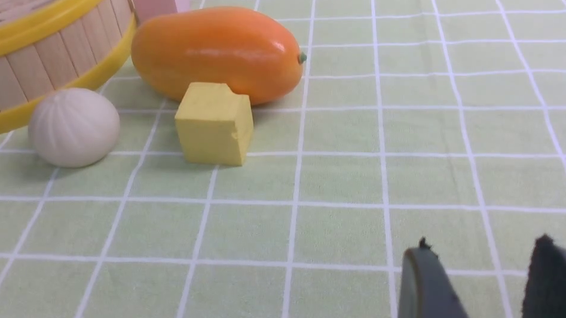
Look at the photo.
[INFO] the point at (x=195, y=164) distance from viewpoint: 326 millimetres
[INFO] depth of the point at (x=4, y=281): 275 millimetres
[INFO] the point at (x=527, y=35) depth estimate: 395 millimetres
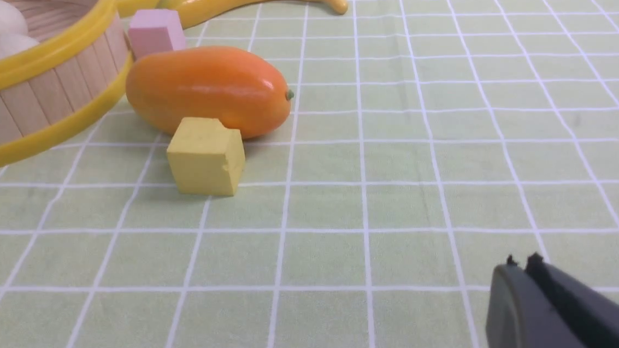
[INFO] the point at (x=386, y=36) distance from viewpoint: 455 millimetres
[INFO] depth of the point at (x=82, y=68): 358 millimetres
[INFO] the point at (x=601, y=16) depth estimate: 459 millimetres
